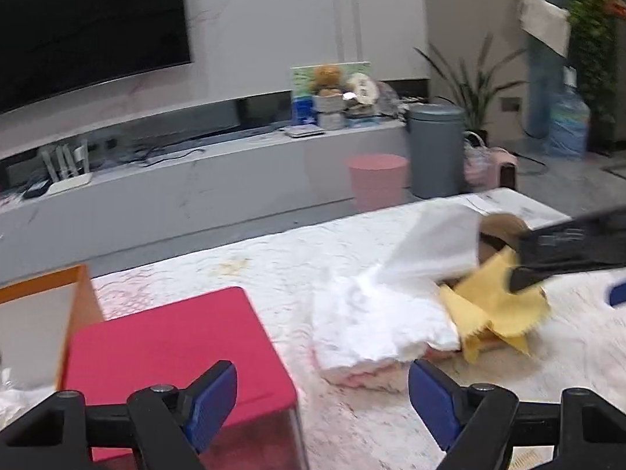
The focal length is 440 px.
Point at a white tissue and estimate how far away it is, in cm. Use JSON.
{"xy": [377, 318], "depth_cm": 34.4}
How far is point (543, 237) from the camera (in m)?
0.221
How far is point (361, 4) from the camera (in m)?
1.812
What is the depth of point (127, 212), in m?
1.630
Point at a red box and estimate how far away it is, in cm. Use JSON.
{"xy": [167, 344], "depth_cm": 23.4}
